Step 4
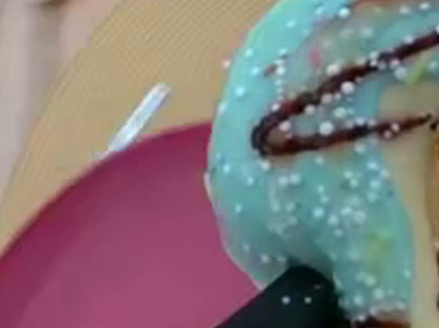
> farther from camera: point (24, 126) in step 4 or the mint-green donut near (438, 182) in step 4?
point (24, 126) in step 4
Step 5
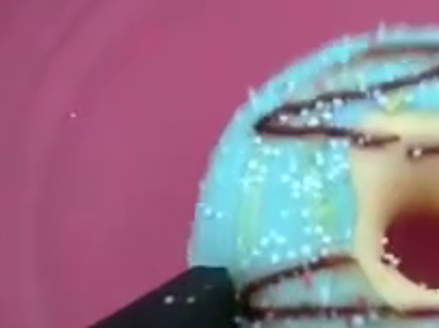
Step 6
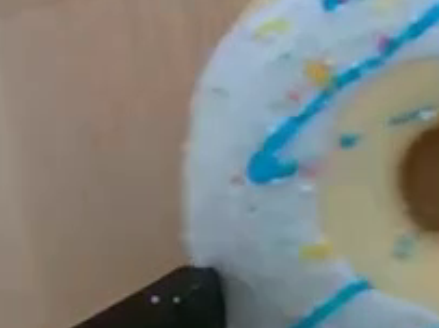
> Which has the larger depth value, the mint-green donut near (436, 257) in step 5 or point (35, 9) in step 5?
point (35, 9) in step 5
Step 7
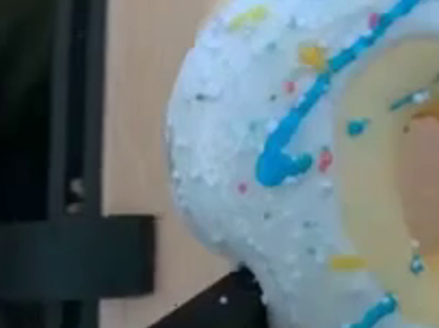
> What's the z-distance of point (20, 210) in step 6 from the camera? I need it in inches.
5.4
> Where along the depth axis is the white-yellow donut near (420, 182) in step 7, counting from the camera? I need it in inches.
7.3
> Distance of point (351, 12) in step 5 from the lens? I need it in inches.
6.6
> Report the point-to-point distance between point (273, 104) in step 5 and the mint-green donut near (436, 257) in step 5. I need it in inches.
1.3
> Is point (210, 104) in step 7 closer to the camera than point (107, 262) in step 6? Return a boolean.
true
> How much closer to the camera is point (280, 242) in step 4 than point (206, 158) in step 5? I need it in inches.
2.7
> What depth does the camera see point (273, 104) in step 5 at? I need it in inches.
4.2
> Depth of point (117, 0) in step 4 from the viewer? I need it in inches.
15.4
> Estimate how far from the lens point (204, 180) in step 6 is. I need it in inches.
4.0
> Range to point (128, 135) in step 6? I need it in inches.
5.2
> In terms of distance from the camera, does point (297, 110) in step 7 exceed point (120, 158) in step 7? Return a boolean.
false
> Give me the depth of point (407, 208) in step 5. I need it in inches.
3.9
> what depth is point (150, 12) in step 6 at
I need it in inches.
5.1
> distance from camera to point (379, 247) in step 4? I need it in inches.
3.4
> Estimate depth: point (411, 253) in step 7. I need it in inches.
3.4
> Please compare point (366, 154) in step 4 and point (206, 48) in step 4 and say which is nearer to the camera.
point (366, 154) in step 4
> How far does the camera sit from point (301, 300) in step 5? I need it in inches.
3.6
